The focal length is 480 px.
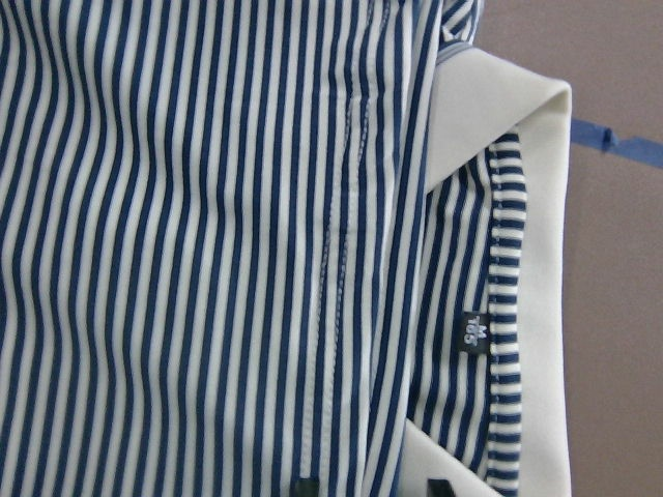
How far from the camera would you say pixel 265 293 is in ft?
0.53

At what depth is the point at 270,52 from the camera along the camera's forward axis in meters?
0.17

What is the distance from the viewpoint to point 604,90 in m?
0.19

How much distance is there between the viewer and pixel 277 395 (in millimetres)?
158

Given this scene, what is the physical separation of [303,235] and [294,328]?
31mm

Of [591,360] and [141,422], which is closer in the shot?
[141,422]

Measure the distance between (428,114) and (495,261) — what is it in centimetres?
5.8

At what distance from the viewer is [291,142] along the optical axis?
16.6 centimetres

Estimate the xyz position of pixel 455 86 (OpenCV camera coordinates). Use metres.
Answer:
(0.044, -0.058, 0.172)

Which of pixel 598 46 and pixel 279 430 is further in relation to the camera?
pixel 598 46

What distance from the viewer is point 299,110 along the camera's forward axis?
0.17 meters

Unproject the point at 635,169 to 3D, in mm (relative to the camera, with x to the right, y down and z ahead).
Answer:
(119, -31, 188)

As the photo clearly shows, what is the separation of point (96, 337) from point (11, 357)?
0.089 ft

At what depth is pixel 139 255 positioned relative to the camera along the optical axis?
0.515 ft

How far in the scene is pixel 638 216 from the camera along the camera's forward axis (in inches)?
7.33

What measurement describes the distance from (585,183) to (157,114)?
16.0cm

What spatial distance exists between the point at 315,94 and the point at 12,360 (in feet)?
0.44

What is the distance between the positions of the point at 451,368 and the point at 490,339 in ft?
0.06

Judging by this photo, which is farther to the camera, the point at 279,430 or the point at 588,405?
the point at 588,405

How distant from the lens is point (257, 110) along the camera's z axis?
0.17m

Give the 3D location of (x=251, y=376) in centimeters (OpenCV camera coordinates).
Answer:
(-2.7, 4.2, 15.7)
